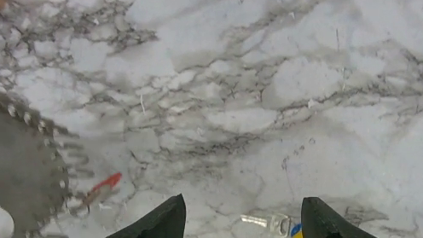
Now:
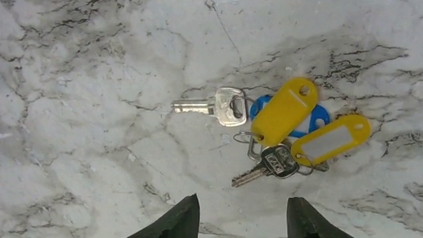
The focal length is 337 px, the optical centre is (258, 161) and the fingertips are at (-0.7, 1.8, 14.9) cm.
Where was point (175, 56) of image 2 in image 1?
[253, 188]
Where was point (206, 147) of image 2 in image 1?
out of view
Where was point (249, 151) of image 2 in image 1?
out of view
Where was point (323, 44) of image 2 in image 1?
[343, 202]
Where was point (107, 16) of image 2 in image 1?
[219, 156]
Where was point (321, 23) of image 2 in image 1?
[344, 191]
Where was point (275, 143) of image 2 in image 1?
out of view
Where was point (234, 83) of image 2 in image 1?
[286, 212]
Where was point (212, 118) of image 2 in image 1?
[265, 229]
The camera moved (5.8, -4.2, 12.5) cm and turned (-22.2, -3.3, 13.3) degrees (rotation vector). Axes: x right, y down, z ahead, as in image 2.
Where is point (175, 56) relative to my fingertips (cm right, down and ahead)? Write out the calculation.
In image 1: (253, 188)
Lens distortion: small
Without the rotation = (253, 188) rotated by (22.2, 3.3, -13.3) degrees = (264, 53)
Shift in x = 264 - 175 = 89 px
Pixels from centre = 264 - 258 = 6 px
Depth = (focal length × move right - pixels from centre × move ahead) / shift = (337 × 5.8 - 6 × 12.5) / 89 = (1954.6 - 75) / 89 = 1879.6 / 89 = 21.1 cm
Right of the camera = (x - centre x) × depth / focal length = (175 - 258) × 21.1 / 337 = -5.2 cm
Down from the camera = (y - centre y) × depth / focal length = (56 - 161) × 21.1 / 337 = -6.6 cm
Offset = (right, down, depth) - fingertips = (-5.2, -6.6, 21.1) - (-0.7, 1.8, 14.9) = (-4.5, -8.4, 6.2) cm
If I closed now, would that point be between the fingertips? no
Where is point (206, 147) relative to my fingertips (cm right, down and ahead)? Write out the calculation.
In image 1: out of view, so can't triangulate
Depth ≈ 23.2 cm
Right of the camera = (x - centre x) × depth / focal length = (206 - 258) × 23.2 / 337 = -3.6 cm
Down from the camera = (y - centre y) × depth / focal length = (147 - 161) × 23.2 / 337 = -1.0 cm
Offset = (right, down, depth) - fingertips = (-3.6, -1.0, 23.2) - (-0.7, 1.8, 14.9) = (-2.9, -2.8, 8.3) cm
If I closed now, would that point be between the fingertips? no
